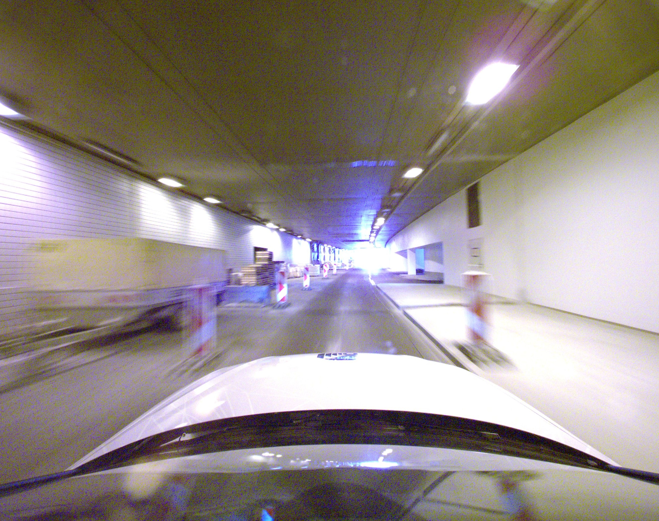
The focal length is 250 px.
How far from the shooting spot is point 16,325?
490cm

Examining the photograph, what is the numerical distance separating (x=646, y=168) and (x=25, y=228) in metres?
11.8

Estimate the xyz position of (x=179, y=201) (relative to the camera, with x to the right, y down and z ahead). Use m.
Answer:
(-6.26, -2.30, 9.96)

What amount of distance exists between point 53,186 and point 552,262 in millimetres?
11978

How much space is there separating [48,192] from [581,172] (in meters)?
11.7

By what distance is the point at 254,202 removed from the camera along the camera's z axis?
40.6 feet

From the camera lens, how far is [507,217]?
25.3 feet

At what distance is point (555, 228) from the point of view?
5.96m

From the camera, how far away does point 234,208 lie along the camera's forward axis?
13.5 m

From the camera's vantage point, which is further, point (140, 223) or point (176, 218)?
point (176, 218)

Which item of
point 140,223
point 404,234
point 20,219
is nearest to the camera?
point 20,219

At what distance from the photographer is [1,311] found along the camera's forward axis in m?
4.72

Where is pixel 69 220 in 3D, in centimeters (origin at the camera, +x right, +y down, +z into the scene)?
(-643, -92, 600)

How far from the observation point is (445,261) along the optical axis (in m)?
12.8

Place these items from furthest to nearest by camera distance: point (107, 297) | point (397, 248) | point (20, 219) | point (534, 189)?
point (397, 248) > point (534, 189) > point (20, 219) > point (107, 297)

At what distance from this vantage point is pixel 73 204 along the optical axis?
240 inches

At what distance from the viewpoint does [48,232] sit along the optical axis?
558cm

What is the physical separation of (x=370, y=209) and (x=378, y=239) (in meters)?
21.6

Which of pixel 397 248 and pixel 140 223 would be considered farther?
pixel 397 248

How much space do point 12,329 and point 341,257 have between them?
200 ft

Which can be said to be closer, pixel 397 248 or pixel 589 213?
pixel 589 213

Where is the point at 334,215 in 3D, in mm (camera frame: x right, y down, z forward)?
(43, -2824, 16243)

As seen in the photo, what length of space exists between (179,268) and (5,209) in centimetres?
346
